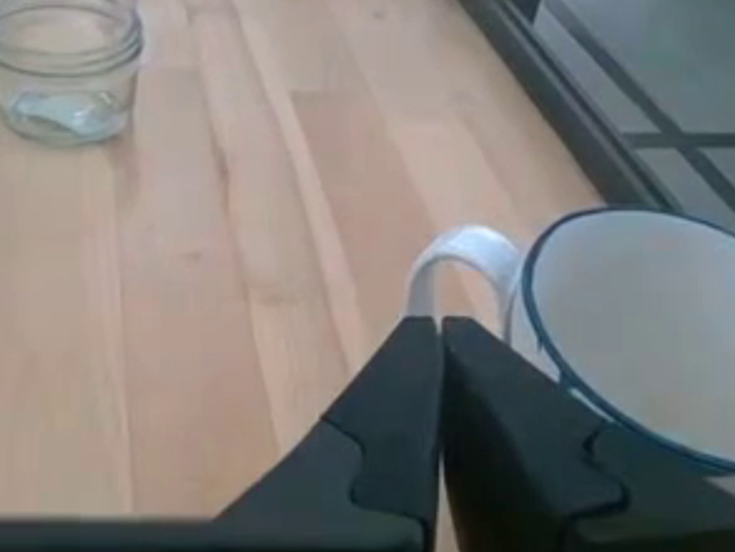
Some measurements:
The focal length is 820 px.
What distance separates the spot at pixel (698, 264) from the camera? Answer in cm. 22.3 cm
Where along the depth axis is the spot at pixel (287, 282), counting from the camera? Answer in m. 0.336 m
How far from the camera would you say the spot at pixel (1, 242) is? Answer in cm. 32.3 cm
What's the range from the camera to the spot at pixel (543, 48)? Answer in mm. 501 mm
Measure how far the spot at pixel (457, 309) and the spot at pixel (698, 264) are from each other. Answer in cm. 13.1 cm
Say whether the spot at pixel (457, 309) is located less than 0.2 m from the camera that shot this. No
